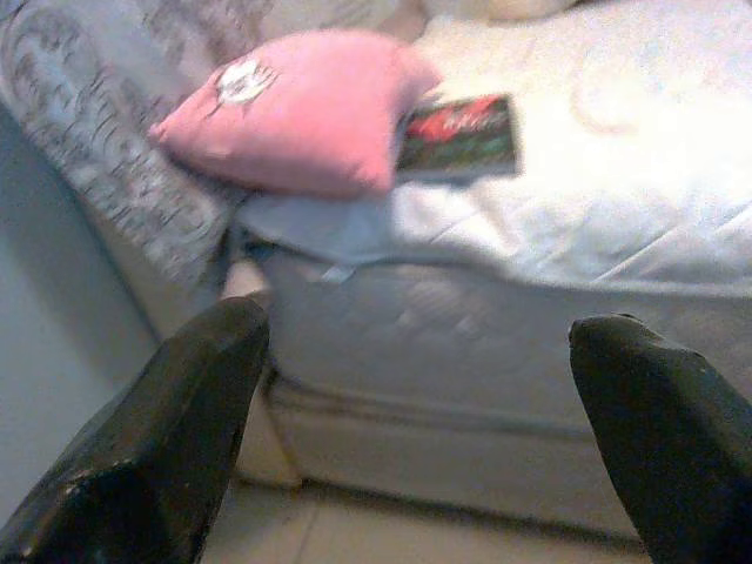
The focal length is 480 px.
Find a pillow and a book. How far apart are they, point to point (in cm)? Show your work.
Pillow: pixel (307, 112), depth ≈ 50.5 cm
Book: pixel (461, 134), depth ≈ 59.7 cm
Offset in the image plane ≈ 17.8 cm
Depth offset = 59.7 − 50.5 = 9.2 cm
Distance = √(offset in the image plane² + depth offset²) = √(17.8² + 9.2²) = 20.0 cm
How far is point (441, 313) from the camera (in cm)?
55.9
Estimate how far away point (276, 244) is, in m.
0.59
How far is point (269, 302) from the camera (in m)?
0.63
